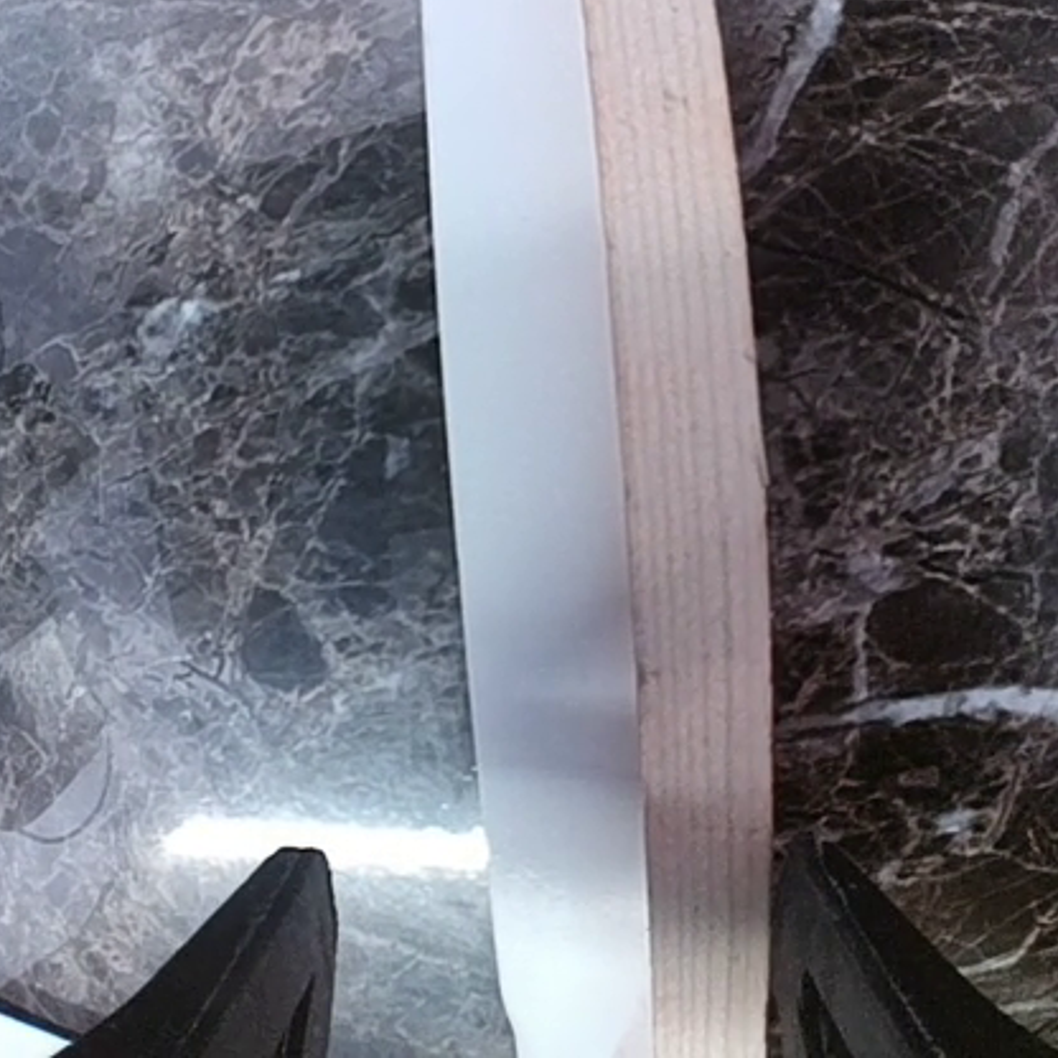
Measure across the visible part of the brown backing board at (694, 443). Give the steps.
Physical size: about 1.5 cm
Endpoints: (624, 449), (758, 439)
Apparent size = sqrt((758 - 624)^2 + (449 - 439)^2) = 134 px
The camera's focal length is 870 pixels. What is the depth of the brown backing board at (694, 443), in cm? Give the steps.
Distance = focal length * physical size / apparent size = 870 * 1.5 / 134 = 9.7 cm
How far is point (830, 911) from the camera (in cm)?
7.9
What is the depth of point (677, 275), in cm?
9.8
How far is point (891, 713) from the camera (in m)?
0.110
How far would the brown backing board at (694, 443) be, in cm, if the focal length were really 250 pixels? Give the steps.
Distance = focal length * physical size / apparent size = 250 * 1.5 / 134 = 2.8 cm
